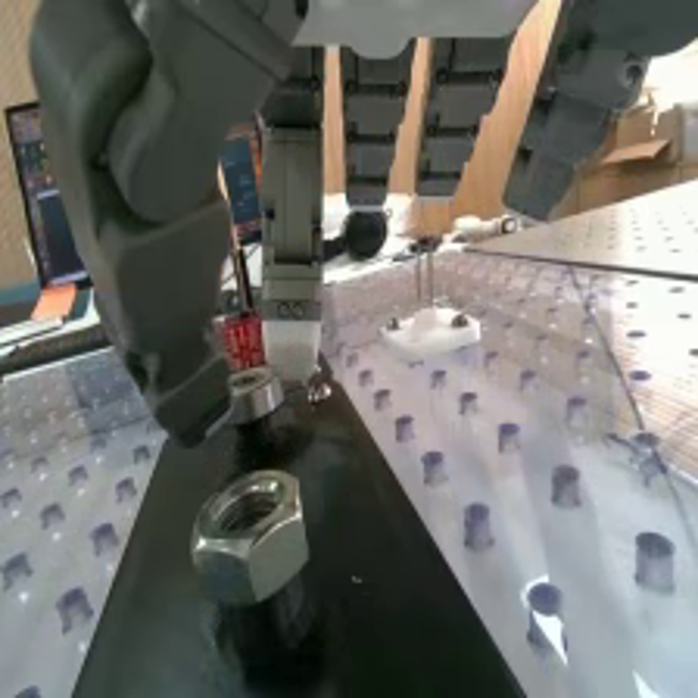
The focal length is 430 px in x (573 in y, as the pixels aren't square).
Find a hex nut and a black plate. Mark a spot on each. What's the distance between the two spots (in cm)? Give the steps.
Hex nut: pixel (250, 537), depth: about 6.8 cm
Black plate: pixel (359, 624), depth: about 7.3 cm
Offset in the image plane: about 2.2 cm
Depth offset = 7.3 - 6.8 = 0.5 cm
Total distance = sqrt(offset in the image plane^2 + depth offset^2) = sqrt(2.2^2 + 0.5^2) = 2.3 cm
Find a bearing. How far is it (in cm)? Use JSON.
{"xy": [260, 397], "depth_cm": 13.4}
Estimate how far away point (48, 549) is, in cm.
13.0
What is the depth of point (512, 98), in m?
2.79
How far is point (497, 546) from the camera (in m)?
0.09
